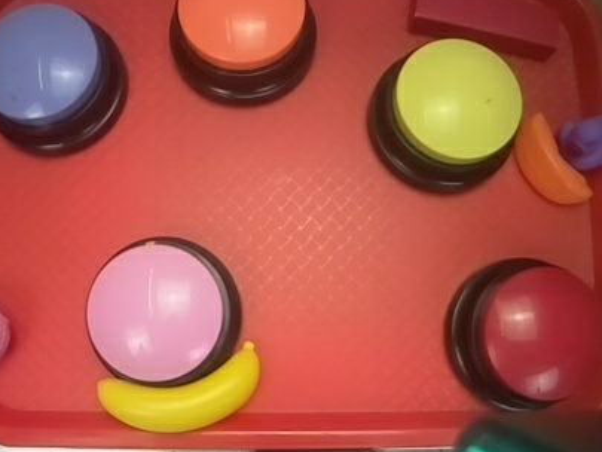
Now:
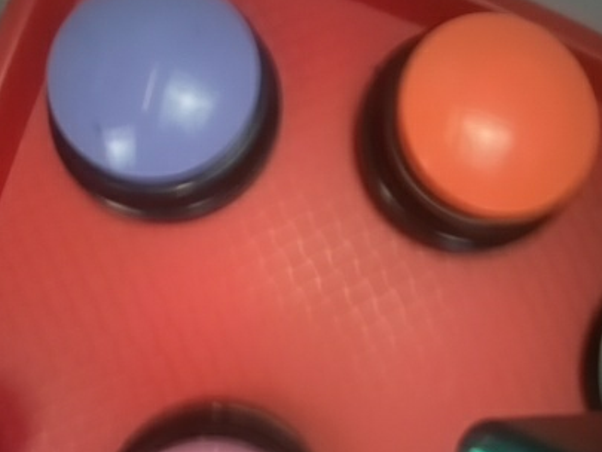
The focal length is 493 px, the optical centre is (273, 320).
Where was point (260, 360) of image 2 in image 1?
[162, 213]
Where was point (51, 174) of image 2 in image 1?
[0, 150]
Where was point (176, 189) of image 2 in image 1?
[71, 120]
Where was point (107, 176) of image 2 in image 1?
[30, 126]
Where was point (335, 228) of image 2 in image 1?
[181, 120]
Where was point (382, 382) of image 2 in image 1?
[243, 201]
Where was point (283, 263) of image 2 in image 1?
[157, 151]
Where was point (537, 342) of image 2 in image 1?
[334, 144]
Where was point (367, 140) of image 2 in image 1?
[180, 60]
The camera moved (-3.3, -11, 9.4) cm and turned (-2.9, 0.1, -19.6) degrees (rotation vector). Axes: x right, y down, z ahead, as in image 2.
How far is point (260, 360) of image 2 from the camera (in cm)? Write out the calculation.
In image 1: (162, 213)
Lens distortion: small
Without the rotation = (162, 213) rotated by (2.9, -0.1, 19.6) degrees = (207, 155)
Shift in y = 155 - 360 = -205 px
Pixels from centre = 155 - 320 = -165 px
Depth = (focal length × move down - pixels from centre × move ahead) / shift = (493 × (-11) - (-165) × 9.4) / (-205) = (-5423 - (-1551)) / (-205) = -3872 / (-205) = 18.9 cm
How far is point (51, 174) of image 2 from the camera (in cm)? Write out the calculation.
In image 1: (0, 150)
Lens distortion: too large to triangulate
Depth ≈ 18.5 cm
